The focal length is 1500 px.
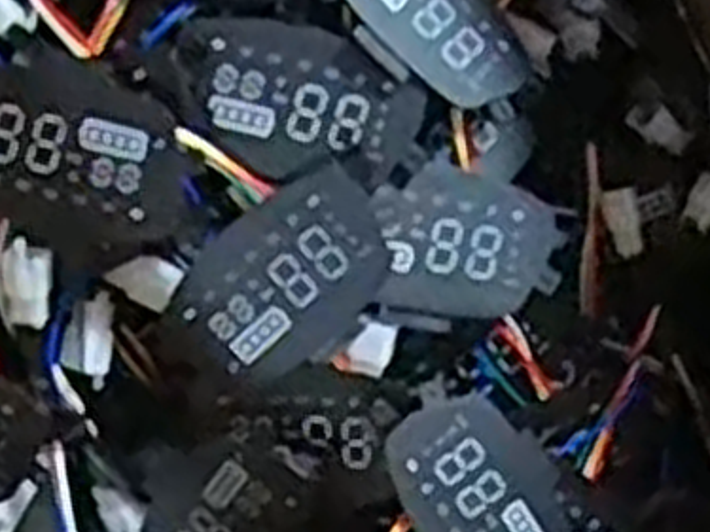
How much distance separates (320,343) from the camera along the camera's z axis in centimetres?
63.9

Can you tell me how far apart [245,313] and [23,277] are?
91mm

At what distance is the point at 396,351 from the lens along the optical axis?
64.3 cm

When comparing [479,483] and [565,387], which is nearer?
[479,483]

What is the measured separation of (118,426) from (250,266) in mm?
102

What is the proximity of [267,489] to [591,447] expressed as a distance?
0.148 m

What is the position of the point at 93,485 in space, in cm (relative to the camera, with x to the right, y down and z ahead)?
(-12.0, 10.1, 69.5)

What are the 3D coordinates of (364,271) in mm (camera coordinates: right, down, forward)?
(4, 2, 628)

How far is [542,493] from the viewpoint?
643 millimetres

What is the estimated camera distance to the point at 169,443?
0.677 metres

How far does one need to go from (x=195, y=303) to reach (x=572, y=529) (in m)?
0.191

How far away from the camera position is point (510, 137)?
660mm

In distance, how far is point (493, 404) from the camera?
0.649 meters

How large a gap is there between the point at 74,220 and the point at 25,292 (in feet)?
0.130

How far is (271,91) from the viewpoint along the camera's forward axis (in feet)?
2.087

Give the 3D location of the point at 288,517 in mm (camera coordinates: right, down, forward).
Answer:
(-29, 109, 646)

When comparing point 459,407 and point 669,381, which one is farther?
point 669,381

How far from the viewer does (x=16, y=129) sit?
2.025ft

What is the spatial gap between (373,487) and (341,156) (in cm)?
14.2

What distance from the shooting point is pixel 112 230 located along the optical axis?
2.015ft

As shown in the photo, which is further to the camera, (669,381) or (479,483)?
(669,381)
